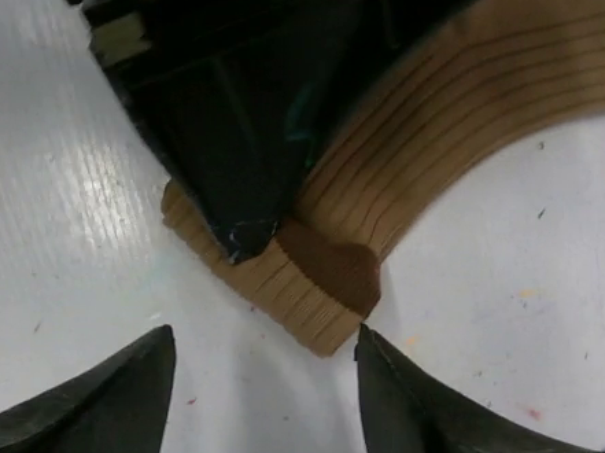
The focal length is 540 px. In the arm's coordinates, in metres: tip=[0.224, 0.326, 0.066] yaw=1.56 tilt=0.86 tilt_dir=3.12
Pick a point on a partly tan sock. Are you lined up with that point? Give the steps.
Partly tan sock: at (596, 30)
Spot straight below the gripper: (267, 322)
Offset right in the picture ≈ 0.121 m
Offset up in the picture ≈ 0.109 m
Picture right, in the arm's axes = (cos(yaw), sin(yaw)) = (cos(1.56), sin(1.56)) = (0.011, 1.000)
Picture up, in the arm's axes = (-sin(yaw), cos(yaw)) = (-1.000, 0.011)
Move = offset right · picture right + offset up · picture up = 0.121 · (0.011, 1.000) + 0.109 · (-1.000, 0.011) = (-0.108, 0.122) m
Goal = tip + move = (0.224, 0.326) + (-0.108, 0.122) = (0.116, 0.448) m
Distance to move = √((-0.108)² + 0.122²) = 0.163 m
Lined up (within 0.02 m)? 0.163 ≥ 0.02, so no
